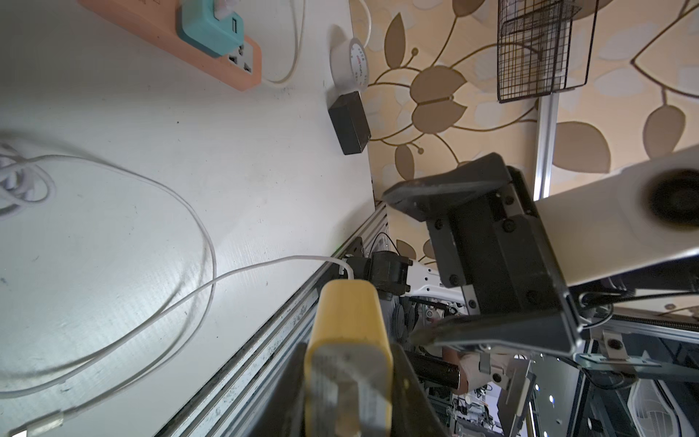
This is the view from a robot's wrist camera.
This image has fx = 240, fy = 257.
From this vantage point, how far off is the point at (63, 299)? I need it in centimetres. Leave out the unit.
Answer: 19
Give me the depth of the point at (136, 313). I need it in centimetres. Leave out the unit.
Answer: 23
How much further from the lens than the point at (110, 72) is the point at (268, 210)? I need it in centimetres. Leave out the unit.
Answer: 16
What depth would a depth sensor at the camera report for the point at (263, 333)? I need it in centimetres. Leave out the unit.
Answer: 36
